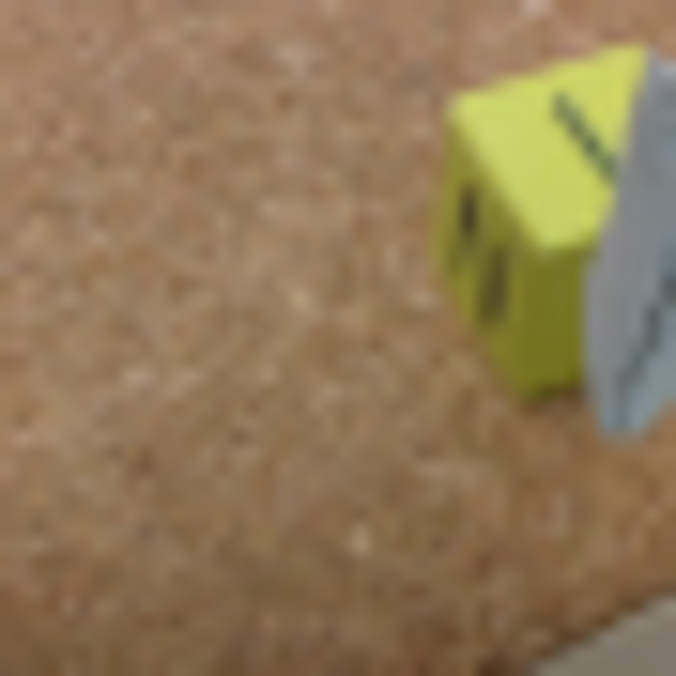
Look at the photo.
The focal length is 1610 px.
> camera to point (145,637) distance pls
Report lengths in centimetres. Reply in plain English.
The camera is 22.3 centimetres from point (145,637).
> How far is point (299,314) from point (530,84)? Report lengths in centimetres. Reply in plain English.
It comes to 5.2 centimetres.
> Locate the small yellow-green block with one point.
(560,222)
